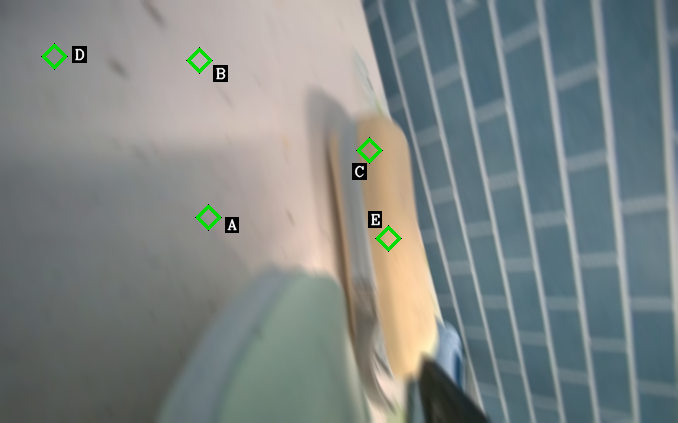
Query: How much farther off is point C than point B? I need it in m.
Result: 0.041 metres
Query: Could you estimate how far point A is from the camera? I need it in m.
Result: 0.099 metres
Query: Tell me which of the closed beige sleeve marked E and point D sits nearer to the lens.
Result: Point D
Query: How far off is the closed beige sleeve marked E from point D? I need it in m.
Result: 0.148 metres
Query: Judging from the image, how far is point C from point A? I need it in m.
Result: 0.097 metres
